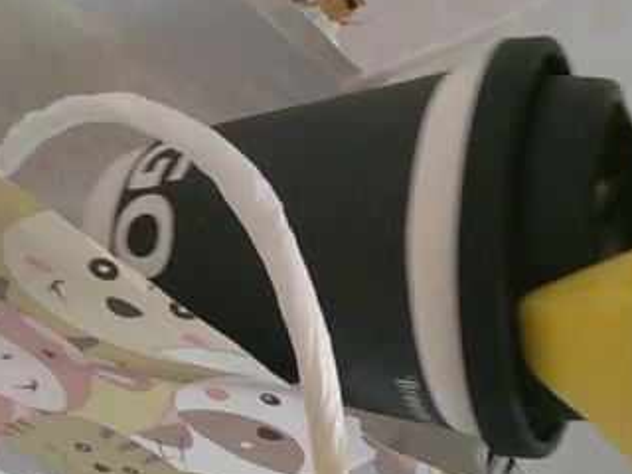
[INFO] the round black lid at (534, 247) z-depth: 134 millimetres
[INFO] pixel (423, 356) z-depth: 139 millimetres
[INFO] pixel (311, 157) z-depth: 160 millimetres
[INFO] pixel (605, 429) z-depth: 122 millimetres
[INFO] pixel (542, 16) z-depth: 538 millimetres
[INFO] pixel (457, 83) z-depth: 148 millimetres
